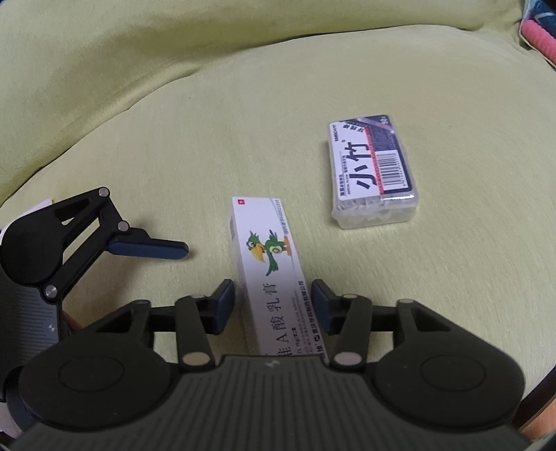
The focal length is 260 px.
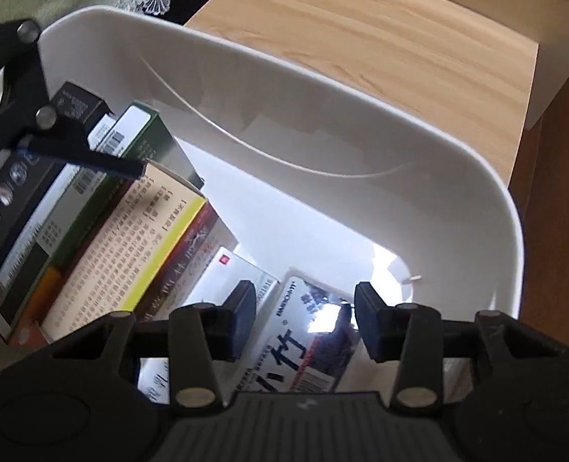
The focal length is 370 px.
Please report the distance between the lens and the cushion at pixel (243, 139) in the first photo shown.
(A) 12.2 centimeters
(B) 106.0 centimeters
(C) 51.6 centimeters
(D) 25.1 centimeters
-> (D) 25.1 centimeters
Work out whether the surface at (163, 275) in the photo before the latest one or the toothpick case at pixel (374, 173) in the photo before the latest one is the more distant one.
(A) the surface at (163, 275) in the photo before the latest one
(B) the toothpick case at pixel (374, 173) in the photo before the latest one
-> (A) the surface at (163, 275) in the photo before the latest one
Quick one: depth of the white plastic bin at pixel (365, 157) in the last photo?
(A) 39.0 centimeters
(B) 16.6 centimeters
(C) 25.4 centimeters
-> (B) 16.6 centimeters
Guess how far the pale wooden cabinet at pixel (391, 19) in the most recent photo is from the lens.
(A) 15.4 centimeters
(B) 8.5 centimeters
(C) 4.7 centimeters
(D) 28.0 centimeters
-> (D) 28.0 centimeters
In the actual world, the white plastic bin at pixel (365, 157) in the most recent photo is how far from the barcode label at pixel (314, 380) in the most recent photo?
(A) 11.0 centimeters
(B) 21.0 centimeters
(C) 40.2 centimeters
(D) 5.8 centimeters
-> (A) 11.0 centimeters
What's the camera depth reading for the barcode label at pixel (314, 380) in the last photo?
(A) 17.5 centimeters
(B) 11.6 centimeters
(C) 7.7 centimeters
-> (A) 17.5 centimeters
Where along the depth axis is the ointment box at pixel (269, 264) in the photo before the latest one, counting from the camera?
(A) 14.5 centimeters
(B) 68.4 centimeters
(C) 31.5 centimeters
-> (A) 14.5 centimeters
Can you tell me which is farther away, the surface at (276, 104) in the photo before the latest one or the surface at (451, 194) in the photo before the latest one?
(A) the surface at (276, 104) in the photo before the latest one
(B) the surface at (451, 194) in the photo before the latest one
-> (A) the surface at (276, 104) in the photo before the latest one
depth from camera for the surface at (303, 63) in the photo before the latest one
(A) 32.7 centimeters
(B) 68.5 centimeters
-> (A) 32.7 centimeters
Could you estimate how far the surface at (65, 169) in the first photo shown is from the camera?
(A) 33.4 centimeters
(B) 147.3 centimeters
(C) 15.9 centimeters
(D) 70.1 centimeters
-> (A) 33.4 centimeters
